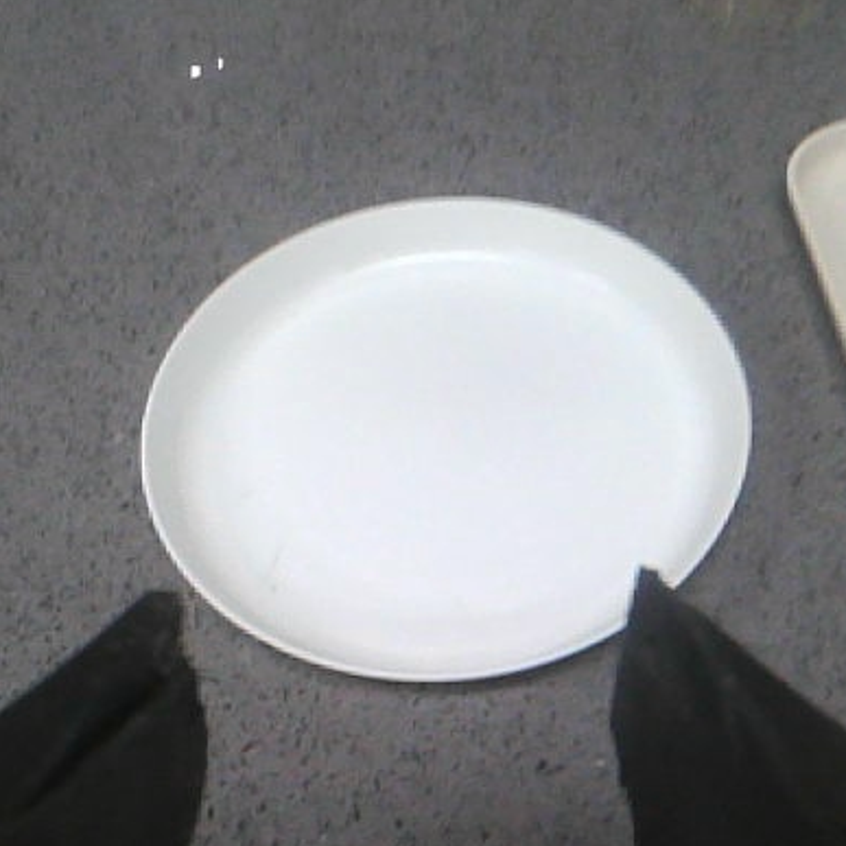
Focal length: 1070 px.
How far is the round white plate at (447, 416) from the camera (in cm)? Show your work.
Physical span ≈ 18.1 cm
Edges: (143, 439), (748, 439)
Span in pixels = 748 - 143 = 605 px
Depth = focal length × physical span / span in pixels = 1070 × 18.1 / 605 = 32.0 cm
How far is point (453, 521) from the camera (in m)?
0.323
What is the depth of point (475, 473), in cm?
33.4
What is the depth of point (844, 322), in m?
0.336
